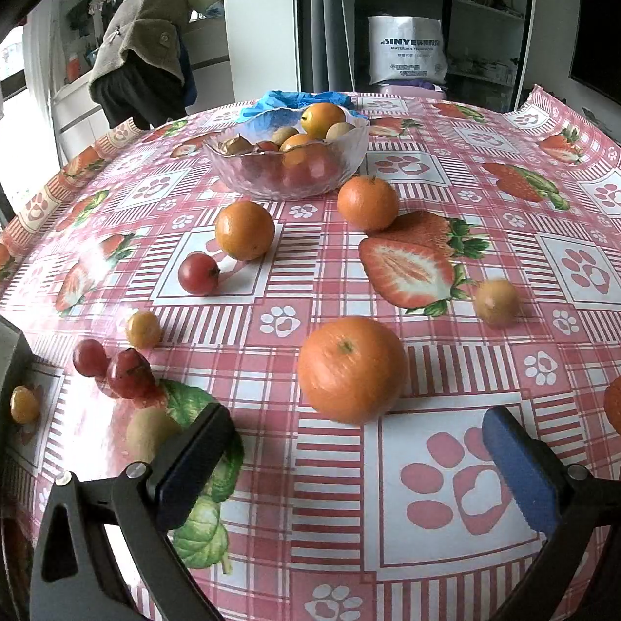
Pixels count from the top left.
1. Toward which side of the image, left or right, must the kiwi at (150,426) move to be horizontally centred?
right
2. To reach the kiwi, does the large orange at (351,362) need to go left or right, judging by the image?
left
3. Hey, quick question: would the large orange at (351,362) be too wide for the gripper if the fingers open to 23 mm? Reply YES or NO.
YES
